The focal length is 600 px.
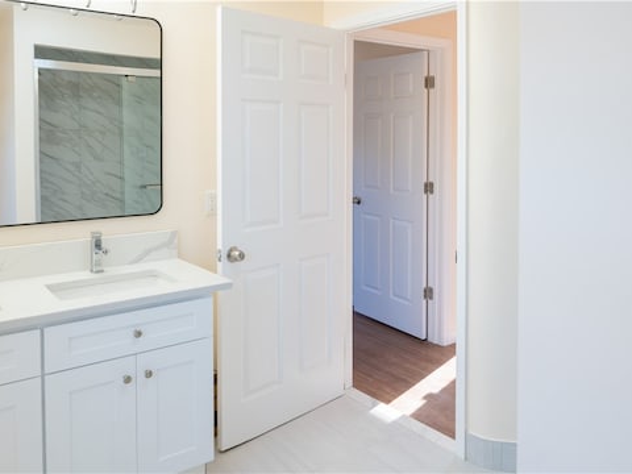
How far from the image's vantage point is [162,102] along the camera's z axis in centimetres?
257

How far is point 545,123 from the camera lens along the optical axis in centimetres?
133

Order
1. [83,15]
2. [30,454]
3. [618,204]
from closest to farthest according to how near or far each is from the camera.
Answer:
[618,204], [30,454], [83,15]

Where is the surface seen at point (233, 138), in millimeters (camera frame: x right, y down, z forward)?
(-343, -410, 2505)

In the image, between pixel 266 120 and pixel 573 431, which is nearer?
pixel 573 431

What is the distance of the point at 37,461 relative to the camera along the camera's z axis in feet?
6.14

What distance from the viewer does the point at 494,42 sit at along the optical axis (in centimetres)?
228

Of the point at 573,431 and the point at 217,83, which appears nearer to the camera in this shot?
the point at 573,431

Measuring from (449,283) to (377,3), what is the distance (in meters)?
1.95

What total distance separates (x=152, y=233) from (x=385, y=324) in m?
2.28

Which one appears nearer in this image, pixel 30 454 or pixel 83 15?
pixel 30 454

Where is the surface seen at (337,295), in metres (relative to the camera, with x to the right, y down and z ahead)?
(0.11, 0.30, 3.05)

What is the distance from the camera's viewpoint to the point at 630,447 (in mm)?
1250

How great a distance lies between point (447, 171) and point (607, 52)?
266cm

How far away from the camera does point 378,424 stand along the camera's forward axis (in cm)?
284

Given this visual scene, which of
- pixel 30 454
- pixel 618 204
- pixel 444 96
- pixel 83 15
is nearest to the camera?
pixel 618 204

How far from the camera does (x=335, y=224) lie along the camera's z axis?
2.99m

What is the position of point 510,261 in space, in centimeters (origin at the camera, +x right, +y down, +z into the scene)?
(76, 10, 232)

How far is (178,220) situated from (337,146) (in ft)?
2.81

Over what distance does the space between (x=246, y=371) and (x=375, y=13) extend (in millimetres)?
1756

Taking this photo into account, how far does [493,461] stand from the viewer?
95.9 inches

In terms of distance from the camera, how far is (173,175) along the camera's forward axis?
8.67 ft

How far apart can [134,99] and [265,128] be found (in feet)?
1.81
